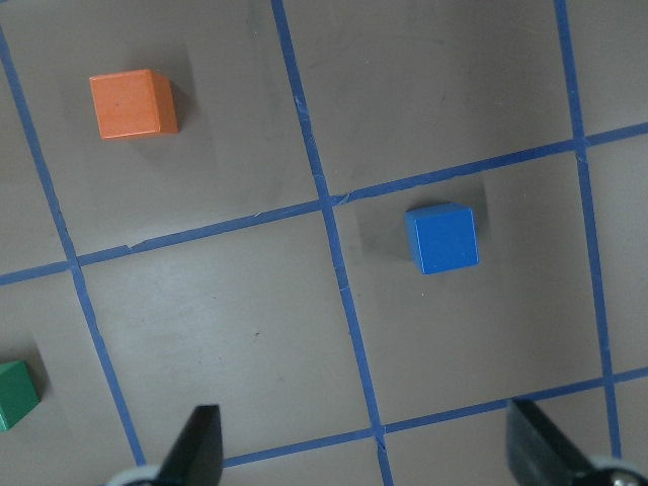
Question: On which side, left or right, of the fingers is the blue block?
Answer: right

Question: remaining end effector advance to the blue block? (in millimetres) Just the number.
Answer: 236

